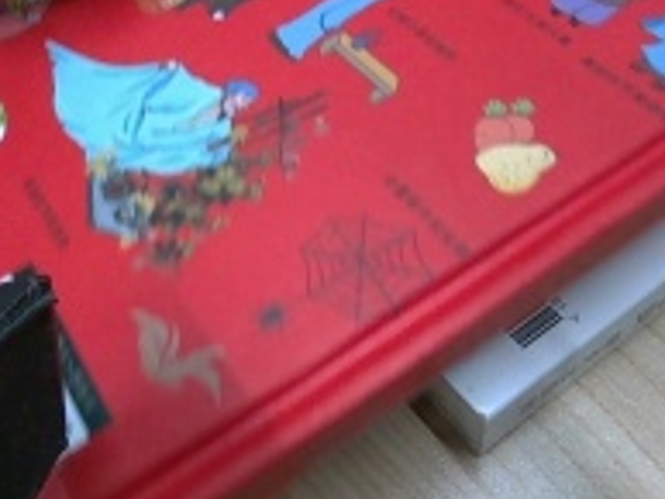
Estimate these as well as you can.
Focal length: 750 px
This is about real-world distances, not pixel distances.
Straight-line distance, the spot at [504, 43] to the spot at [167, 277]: 6.7 cm.
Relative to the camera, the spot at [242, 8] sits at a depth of 14.6 cm.
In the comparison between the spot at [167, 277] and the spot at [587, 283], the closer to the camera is the spot at [167, 277].
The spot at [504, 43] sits 12.4 cm from the camera.
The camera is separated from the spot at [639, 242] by 13.3 cm.
